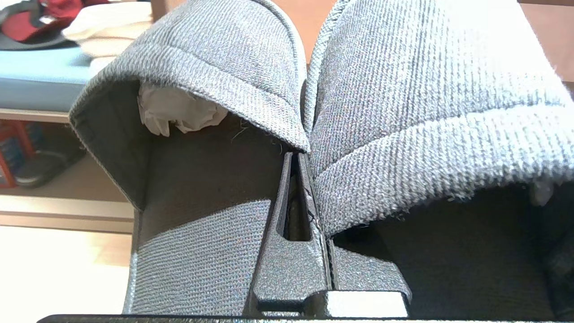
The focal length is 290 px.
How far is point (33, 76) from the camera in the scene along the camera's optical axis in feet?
2.360

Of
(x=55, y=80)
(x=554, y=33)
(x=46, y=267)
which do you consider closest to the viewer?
(x=554, y=33)

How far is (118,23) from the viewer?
2.428 feet

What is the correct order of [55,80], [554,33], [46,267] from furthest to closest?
1. [46,267]
2. [55,80]
3. [554,33]

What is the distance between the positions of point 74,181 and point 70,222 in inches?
6.72

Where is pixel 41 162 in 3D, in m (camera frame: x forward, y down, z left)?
(1.039, -0.009, 0.873)

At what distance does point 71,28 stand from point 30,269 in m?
0.688

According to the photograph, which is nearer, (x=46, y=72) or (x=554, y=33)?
(x=554, y=33)

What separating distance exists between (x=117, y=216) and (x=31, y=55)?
0.516 metres

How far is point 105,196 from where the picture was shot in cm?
99.5

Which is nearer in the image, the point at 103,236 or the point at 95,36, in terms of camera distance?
the point at 95,36

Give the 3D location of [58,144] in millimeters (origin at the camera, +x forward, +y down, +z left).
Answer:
(1119, -78, 872)

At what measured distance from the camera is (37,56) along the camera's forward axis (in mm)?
816

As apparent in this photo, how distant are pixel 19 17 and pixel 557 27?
4.793 ft

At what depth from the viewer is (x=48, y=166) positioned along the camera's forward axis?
3.394 ft

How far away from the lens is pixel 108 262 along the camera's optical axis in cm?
87.9

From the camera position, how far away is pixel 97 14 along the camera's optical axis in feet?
2.466

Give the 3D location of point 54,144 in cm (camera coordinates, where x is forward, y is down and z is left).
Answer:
(111.5, -7.8, 88.5)

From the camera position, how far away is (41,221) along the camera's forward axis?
3.107ft

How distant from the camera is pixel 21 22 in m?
0.930

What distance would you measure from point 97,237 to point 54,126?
0.540 meters

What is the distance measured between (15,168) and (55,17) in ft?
1.715
